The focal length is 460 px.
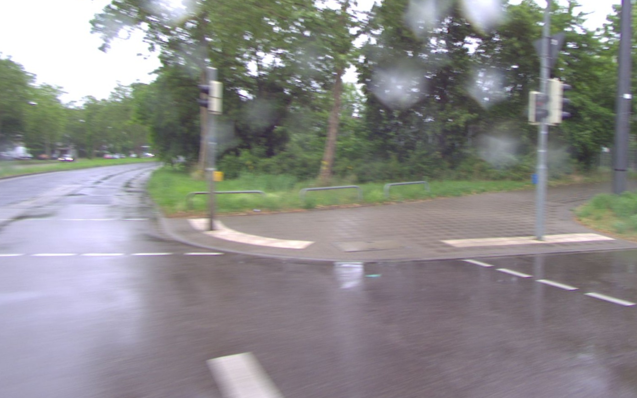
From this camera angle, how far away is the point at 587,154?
22798mm

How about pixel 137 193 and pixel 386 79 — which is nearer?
pixel 137 193

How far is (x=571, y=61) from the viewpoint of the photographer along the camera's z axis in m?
24.0

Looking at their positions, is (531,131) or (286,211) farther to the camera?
(531,131)

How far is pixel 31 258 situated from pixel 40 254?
0.33m

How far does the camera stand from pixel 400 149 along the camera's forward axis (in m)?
24.4

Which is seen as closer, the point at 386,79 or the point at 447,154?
the point at 386,79

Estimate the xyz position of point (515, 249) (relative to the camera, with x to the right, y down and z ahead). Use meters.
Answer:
(3.52, 0.86, 8.04)

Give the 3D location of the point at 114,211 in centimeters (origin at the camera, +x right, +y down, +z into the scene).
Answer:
(-533, 29, 1229)

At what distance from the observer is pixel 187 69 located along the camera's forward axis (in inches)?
1112

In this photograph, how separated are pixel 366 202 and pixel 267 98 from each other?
63.2ft

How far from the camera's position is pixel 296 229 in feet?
31.1

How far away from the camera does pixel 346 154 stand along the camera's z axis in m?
23.0

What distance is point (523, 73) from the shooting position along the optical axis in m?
20.9

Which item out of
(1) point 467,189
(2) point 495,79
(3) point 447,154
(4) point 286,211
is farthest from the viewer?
(2) point 495,79

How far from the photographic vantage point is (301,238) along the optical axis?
28.2 feet

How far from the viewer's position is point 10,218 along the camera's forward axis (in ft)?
34.9

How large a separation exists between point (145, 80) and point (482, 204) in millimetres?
29197

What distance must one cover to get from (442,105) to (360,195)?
10659mm

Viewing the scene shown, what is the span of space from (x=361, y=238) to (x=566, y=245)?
3.85 m

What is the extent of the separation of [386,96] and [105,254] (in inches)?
649

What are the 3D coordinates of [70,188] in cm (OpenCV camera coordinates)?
(-1061, -45, 2020)

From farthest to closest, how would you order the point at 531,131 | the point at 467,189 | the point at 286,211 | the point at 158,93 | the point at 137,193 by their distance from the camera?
1. the point at 158,93
2. the point at 531,131
3. the point at 137,193
4. the point at 467,189
5. the point at 286,211
